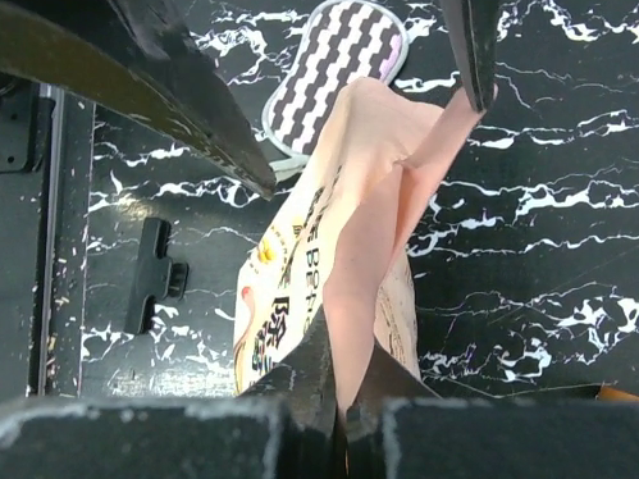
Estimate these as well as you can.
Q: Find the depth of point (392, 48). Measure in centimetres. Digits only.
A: 43.3
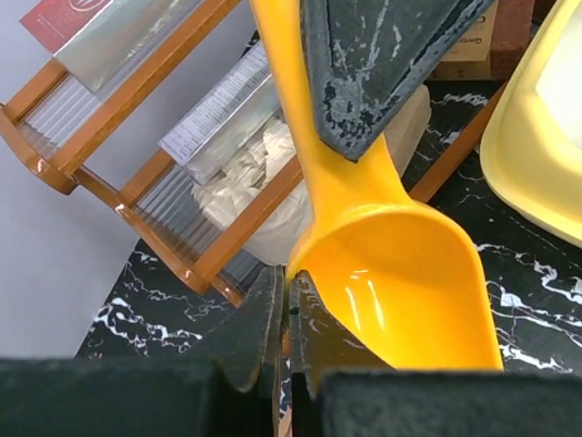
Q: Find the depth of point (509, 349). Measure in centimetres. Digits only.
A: 43.9
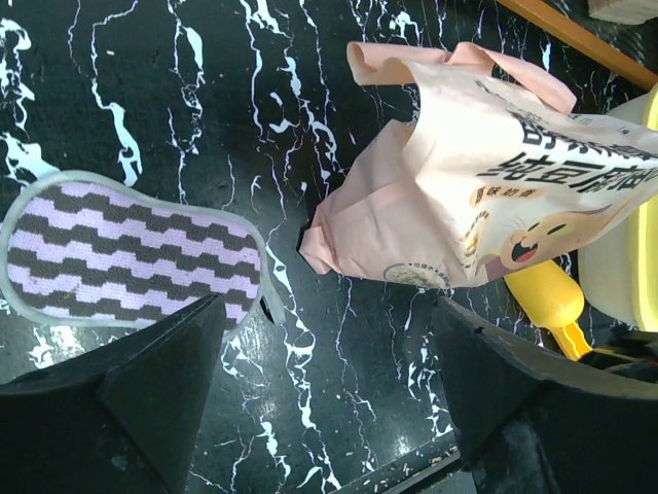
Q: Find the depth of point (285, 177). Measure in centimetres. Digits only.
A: 30.6
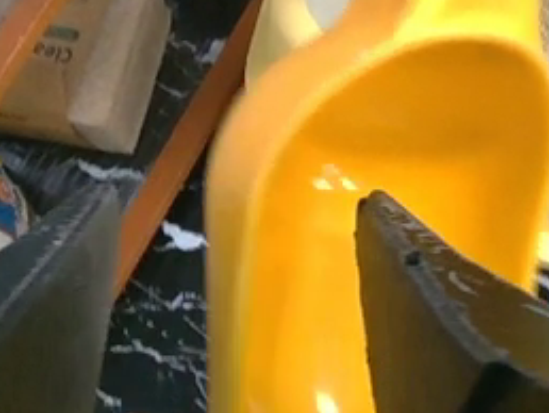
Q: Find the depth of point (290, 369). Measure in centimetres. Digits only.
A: 15.0
